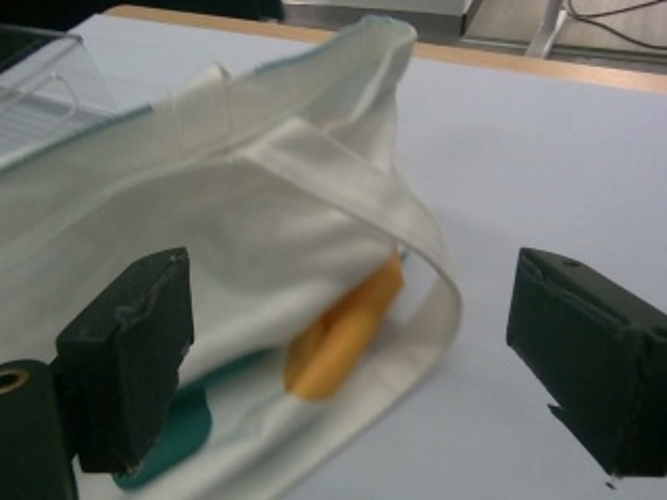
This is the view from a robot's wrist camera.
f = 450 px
(1) How far apart, point to point, are the point at (447, 136) and the point at (611, 448)? Use centimeters.
Solution: 29.2 centimetres
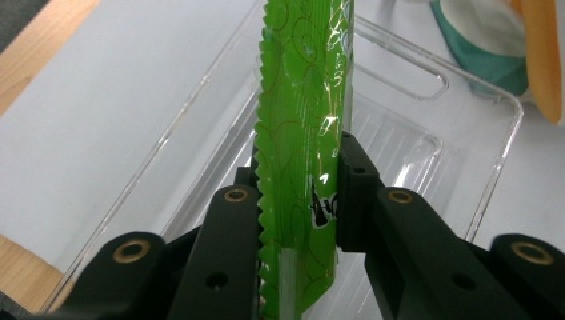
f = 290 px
(2) How far apart, point to point, are the packet at pixel (303, 134) and the point at (240, 75)? Use centimeters.
Solution: 17.0 centimetres
